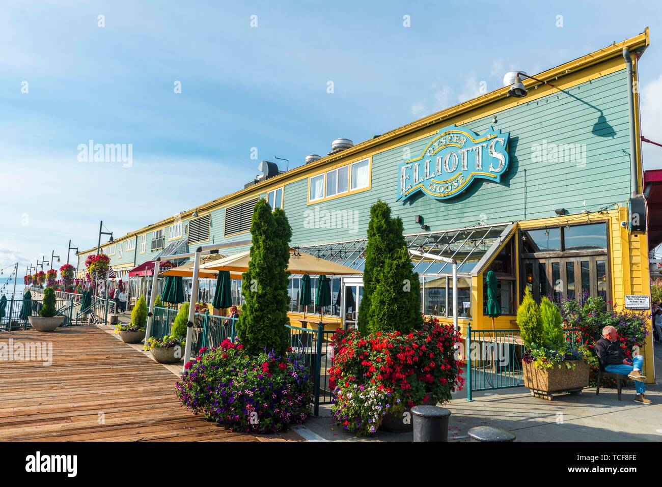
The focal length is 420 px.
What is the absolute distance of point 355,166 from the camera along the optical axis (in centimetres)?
1806

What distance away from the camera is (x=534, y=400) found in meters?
7.86

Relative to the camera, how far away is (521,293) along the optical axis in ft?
38.2

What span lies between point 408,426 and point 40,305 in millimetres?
19798

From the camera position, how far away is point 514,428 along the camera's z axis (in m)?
6.00

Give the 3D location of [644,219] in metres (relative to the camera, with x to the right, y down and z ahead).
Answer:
(6.81, -0.52, 9.18)

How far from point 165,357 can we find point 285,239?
5.46 meters

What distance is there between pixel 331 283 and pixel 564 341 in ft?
28.0

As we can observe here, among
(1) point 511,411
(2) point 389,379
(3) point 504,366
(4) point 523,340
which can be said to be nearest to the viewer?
(2) point 389,379

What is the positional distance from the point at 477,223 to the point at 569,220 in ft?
9.00

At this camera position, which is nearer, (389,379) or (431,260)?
(389,379)

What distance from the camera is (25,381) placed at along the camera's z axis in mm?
7875

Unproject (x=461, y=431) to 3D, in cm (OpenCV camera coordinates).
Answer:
(176, 254, 570)

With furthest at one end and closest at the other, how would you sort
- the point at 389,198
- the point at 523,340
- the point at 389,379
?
the point at 389,198, the point at 523,340, the point at 389,379

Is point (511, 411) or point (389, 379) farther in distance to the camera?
point (511, 411)

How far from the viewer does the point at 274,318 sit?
21.1ft

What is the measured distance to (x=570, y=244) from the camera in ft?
35.4

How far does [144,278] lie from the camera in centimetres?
2958

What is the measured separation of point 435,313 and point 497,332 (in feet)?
8.09

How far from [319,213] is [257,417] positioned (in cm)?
1465

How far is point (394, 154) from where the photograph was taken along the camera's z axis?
16.2m

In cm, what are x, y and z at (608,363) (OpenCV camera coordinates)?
(524, 226, 798)

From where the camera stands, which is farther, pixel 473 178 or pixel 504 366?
pixel 473 178
